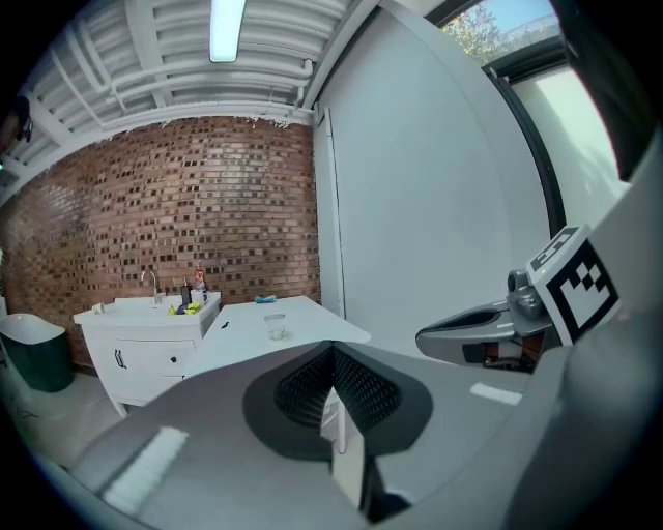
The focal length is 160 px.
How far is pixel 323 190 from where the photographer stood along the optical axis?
1.232 meters

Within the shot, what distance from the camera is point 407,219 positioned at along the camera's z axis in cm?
57.6

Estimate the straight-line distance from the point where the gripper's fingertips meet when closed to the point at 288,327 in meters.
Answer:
0.584

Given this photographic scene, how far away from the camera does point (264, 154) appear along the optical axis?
46.75 inches

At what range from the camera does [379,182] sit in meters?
0.687

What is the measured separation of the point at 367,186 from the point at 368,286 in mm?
534

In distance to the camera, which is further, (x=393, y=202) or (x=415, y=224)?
(x=393, y=202)

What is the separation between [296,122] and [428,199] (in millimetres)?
1693

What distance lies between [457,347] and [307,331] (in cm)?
54.5

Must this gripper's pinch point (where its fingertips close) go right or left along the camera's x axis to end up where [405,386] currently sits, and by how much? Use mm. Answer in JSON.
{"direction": "right", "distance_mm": 22}

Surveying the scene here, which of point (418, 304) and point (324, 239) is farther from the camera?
point (324, 239)

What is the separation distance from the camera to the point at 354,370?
77mm

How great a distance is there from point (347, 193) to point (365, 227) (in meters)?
0.292

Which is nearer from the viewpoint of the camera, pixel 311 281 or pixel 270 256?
pixel 270 256

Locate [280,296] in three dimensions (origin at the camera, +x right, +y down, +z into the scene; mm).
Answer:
(-430, 266, 1260)

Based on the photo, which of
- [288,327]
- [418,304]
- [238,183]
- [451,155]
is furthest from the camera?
[238,183]

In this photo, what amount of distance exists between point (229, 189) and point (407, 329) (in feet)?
5.063

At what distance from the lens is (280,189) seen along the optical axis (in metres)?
1.259

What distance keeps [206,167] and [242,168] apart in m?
0.320

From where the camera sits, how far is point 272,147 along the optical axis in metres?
1.216

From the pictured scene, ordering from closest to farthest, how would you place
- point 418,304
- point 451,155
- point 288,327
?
point 451,155, point 418,304, point 288,327

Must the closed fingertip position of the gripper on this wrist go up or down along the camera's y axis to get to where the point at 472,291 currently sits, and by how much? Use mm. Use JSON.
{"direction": "down", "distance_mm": 27}

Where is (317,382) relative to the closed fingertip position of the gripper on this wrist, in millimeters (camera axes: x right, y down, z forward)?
(-16, 17, -30)

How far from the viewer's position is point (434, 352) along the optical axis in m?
0.134

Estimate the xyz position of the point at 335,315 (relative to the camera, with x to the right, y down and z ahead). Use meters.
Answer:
(0.018, 0.248, 0.745)

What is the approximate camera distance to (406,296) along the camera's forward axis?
23.87 inches

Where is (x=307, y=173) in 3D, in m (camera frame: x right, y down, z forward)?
(-0.232, -0.880, 1.361)
